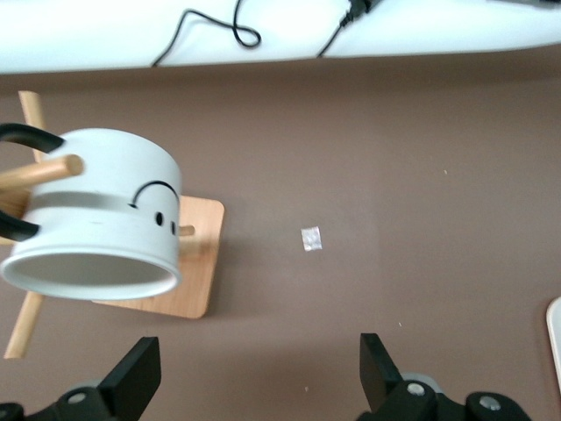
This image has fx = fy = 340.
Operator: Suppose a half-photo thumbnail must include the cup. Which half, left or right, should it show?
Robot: left
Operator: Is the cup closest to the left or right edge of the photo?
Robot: left
